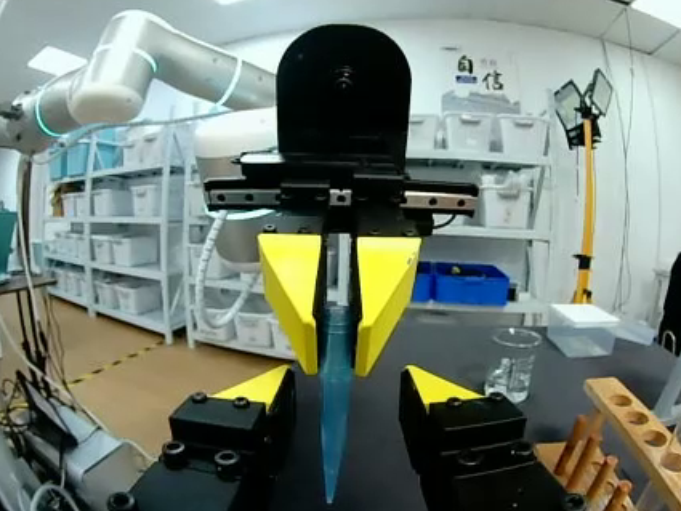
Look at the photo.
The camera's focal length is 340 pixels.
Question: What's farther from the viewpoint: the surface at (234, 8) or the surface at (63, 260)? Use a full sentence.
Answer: Given the surface at (234, 8) and the surface at (63, 260), the farther one from the lens is the surface at (63, 260).

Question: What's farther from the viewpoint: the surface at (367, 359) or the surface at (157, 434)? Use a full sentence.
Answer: Given the surface at (367, 359) and the surface at (157, 434), the farther one from the lens is the surface at (157, 434).

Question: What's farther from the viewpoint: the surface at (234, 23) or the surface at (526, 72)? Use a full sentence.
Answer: Given the surface at (234, 23) and the surface at (526, 72), the farther one from the lens is the surface at (234, 23).

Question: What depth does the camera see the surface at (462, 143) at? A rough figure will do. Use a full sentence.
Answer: Along the camera's viewing axis, the surface at (462, 143) is 6 feet out.

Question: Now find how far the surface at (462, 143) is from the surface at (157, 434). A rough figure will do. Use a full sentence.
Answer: The surface at (157, 434) and the surface at (462, 143) are 7 feet apart.

